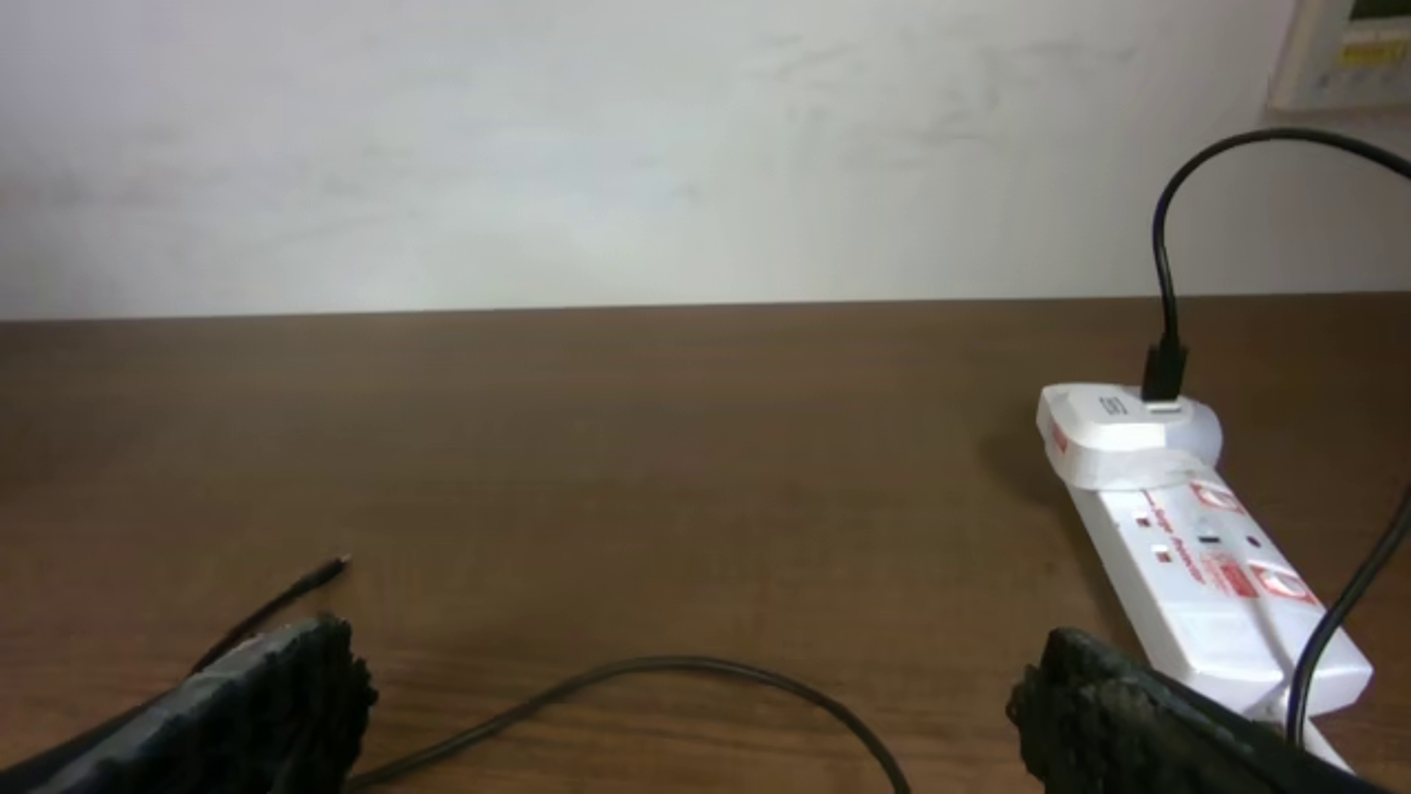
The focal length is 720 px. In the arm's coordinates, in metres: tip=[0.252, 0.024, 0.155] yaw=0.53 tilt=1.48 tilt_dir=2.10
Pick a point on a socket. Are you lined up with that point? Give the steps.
Socket: at (1178, 550)
Where the gripper would land if it went straight down: below the image
Offset right in the image: about 0.192 m
Offset up in the image: about 0.166 m
Image right, in the arm's axes = (cos(yaw), sin(yaw)) = (cos(0.53), sin(0.53)) = (0.863, 0.506)
Image up, in the arm's axes = (-sin(yaw), cos(yaw)) = (-0.506, 0.863)
Move = offset right * image right + offset up * image up = 0.192 * (0.863, 0.506) + 0.166 * (-0.506, 0.863) = (0.082, 0.240) m
Goal = tip + move = (0.252, 0.024) + (0.082, 0.240) = (0.334, 0.264) m
Distance to move = sqrt(0.082^2 + 0.240^2) = 0.254 m
Lined up (within 0.02 m)? 0.254 >= 0.02, so no
